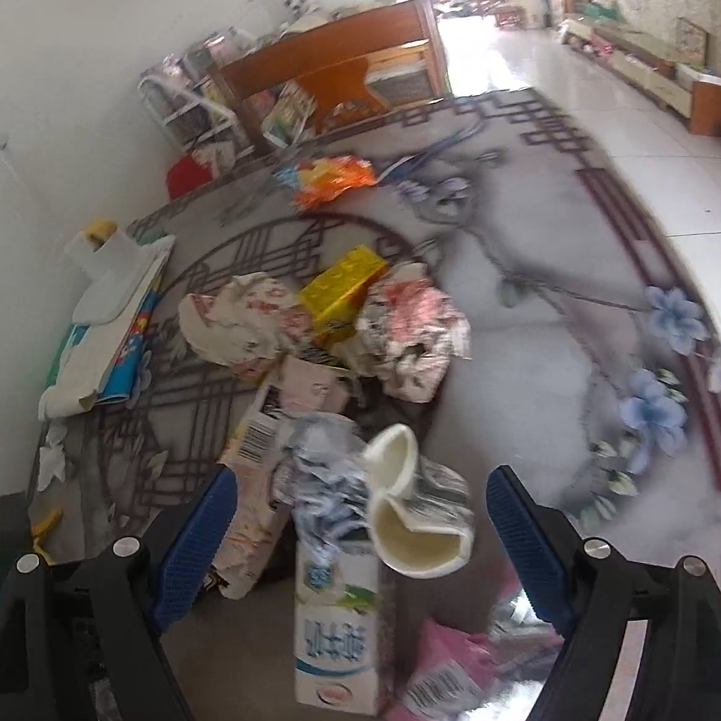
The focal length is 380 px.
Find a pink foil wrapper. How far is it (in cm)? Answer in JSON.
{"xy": [410, 325], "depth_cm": 24.2}
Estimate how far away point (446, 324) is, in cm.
24.6
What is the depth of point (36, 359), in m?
0.489
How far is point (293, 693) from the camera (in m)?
0.193
